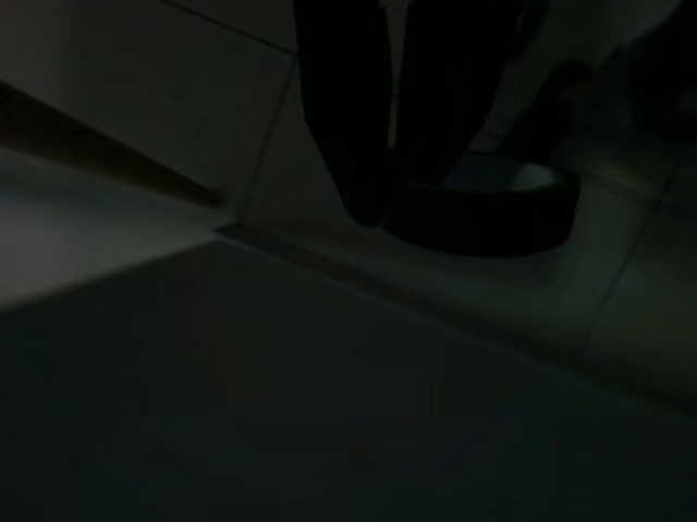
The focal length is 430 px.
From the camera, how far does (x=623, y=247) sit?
0.62 m

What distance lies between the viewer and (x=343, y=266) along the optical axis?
0.66 metres

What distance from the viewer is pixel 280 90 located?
626mm

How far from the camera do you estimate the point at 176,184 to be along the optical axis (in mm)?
539

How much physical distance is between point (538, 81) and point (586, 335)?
37.8 cm

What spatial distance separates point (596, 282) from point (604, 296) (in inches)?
1.04

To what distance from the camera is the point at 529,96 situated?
0.58 meters

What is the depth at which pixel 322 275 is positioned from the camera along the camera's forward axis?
0.58m

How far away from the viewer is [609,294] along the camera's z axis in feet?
2.09

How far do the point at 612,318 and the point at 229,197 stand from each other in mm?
609

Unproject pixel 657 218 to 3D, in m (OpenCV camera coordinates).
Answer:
(0.440, -0.072, 0.610)

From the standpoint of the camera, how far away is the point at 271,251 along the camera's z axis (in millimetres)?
616

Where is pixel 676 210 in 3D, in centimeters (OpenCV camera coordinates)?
(46.4, -8.2, 60.4)

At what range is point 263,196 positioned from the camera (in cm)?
65.4

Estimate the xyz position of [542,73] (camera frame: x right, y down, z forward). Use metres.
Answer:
(0.259, -0.261, 0.573)
